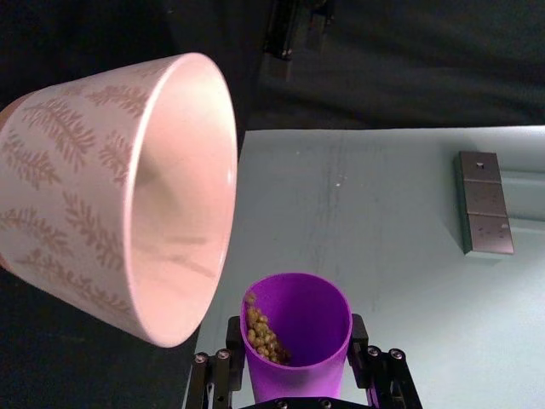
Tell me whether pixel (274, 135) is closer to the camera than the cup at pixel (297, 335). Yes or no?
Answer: no
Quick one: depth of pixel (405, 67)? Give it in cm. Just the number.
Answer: 79.6
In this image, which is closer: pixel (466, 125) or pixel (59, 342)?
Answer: pixel (59, 342)
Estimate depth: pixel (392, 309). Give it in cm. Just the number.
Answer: 70.1
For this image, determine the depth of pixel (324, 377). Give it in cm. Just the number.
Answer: 13.8
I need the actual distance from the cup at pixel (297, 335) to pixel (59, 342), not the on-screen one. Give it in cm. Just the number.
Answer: 13.5
